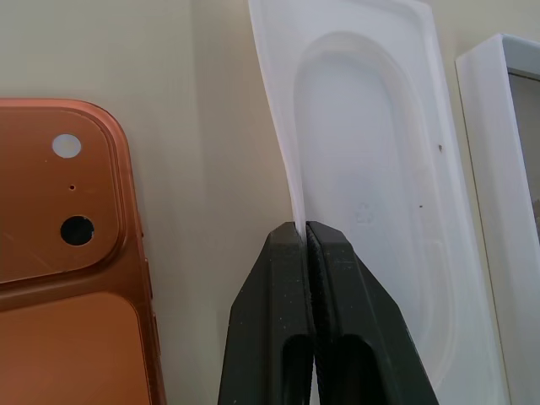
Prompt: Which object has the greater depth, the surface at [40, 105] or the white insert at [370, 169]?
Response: white insert at [370, 169]

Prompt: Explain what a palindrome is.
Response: A palindrome is a word or phrase that reads the same forwards and backwards.

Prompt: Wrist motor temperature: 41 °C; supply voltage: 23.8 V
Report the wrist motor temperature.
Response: 41 °C

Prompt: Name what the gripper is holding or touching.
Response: The edge of a white tray

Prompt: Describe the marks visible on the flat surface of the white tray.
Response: A few small dark specks

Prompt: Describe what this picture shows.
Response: A black gripper pinches the edge of a shallow white tray on a pale surface, with a copper-orange phone-like object on the left and part of a white box on the right.

